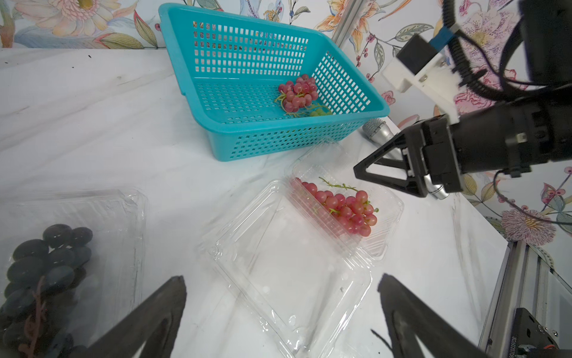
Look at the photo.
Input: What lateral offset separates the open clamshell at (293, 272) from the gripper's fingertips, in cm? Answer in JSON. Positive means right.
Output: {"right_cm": 1.3}
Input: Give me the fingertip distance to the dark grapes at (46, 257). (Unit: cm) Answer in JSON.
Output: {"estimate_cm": 20.7}
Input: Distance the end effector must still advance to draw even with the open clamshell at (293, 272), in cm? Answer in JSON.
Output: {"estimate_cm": 11.9}
